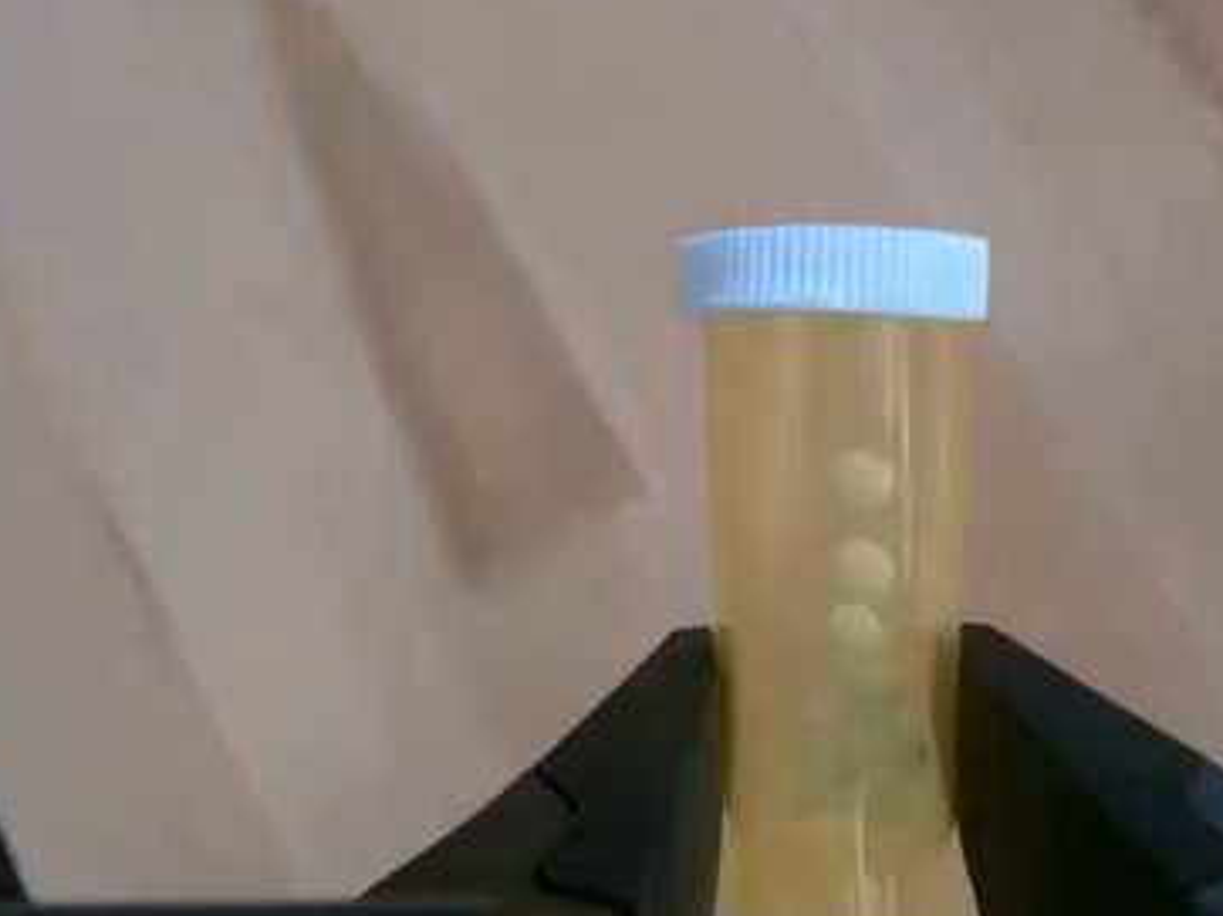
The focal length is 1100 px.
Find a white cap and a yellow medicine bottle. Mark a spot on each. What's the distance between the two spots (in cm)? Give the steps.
White cap: pixel (836, 278), depth: about 8.8 cm
Yellow medicine bottle: pixel (836, 586), depth: about 9.3 cm
Offset across the image: about 2.5 cm
Depth offset = 9.3 - 8.8 = 0.5 cm
Distance = sqrt(offset across the image^2 + depth offset^2) = sqrt(2.5^2 + 0.5^2) = 2.5 cm
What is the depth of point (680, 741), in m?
0.080
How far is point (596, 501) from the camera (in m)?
0.149
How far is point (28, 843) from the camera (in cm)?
18.2
